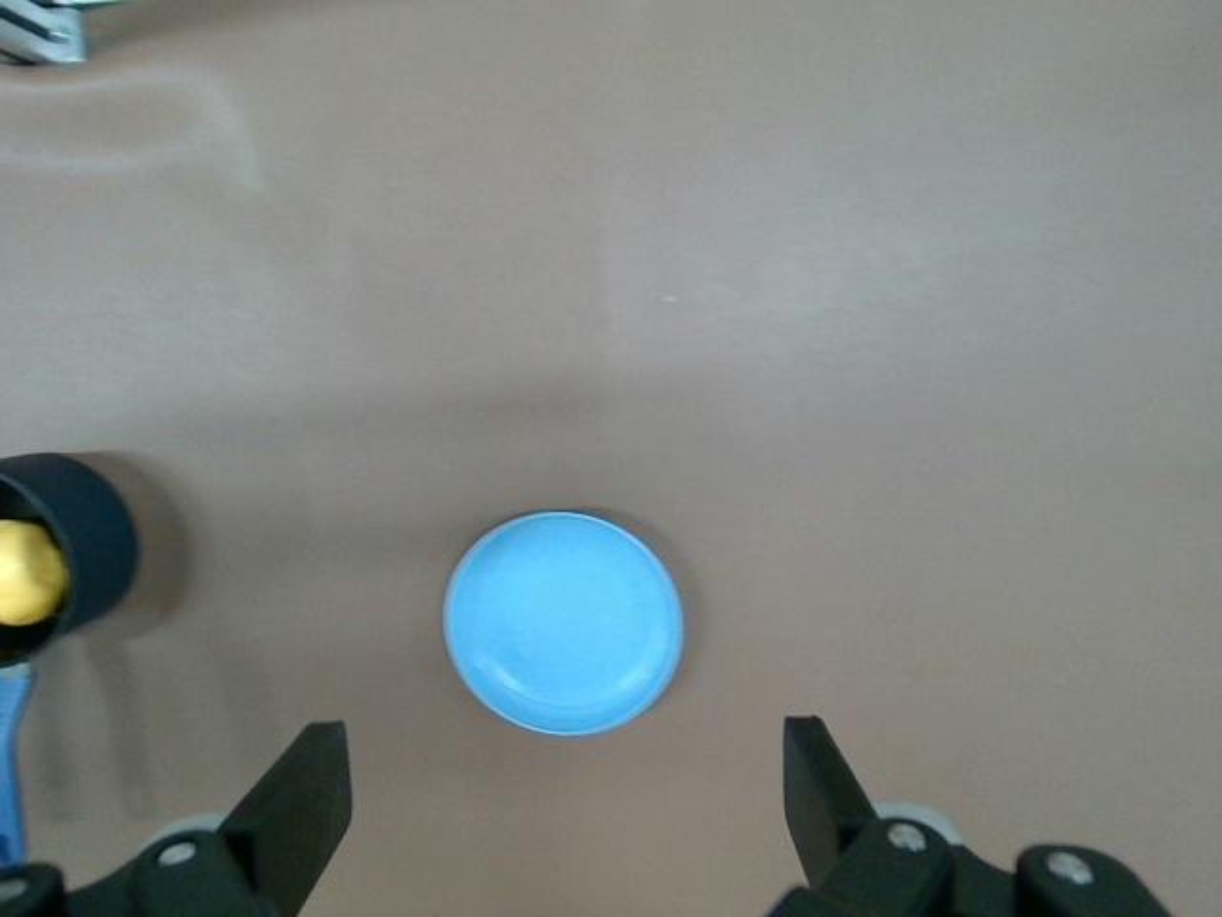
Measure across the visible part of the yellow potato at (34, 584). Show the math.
Physical size ≈ 8.8 cm
Edges: (34, 524), (34, 621)
Apparent size = 621 − 524 = 97 px
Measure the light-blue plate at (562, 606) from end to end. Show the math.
Physical size ≈ 20.3 cm
Edges: (445, 623), (682, 623)
Apparent size = 682 − 445 = 237 px
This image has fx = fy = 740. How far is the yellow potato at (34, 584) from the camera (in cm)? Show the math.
Distance = focal length × physical size ÷ apparent size = 740 × 8.8 ÷ 97 = 67.1 cm
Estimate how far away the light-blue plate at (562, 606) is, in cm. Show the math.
Distance = focal length × physical size ÷ apparent size = 740 × 20.3 ÷ 237 = 63.4 cm
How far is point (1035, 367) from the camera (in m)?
0.582
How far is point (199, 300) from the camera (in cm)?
62.9
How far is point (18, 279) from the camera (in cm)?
63.9
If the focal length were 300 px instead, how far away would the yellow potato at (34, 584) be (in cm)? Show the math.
Distance = focal length × physical size ÷ apparent size = 300 × 8.8 ÷ 97 = 27.2 cm
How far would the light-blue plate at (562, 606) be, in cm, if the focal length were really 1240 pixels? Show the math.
Distance = focal length × physical size ÷ apparent size = 1240 × 20.3 ÷ 237 = 106.2 cm
